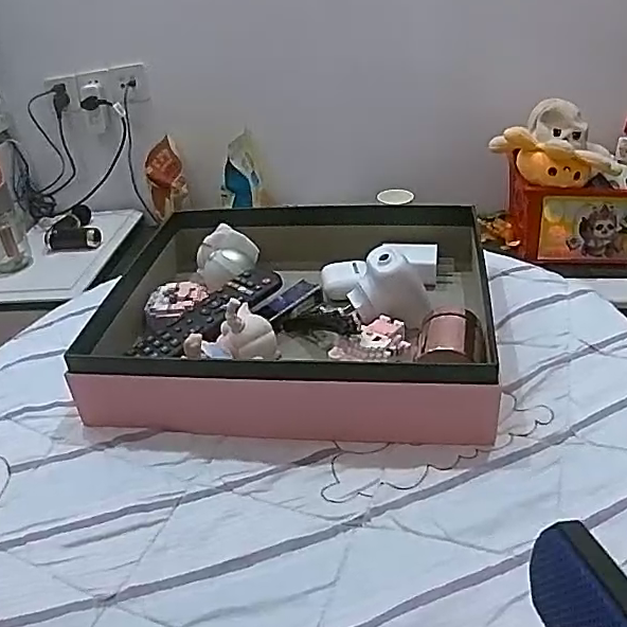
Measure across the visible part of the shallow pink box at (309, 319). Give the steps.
Actual span ≈ 28.6 cm
Opposite edges: (96, 311), (493, 327)
Span in pixels = √((493 - 96)² + (327 - 311)²) = 397 px
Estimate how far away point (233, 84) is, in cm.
130.1
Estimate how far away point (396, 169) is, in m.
1.34
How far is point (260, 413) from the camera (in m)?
0.41
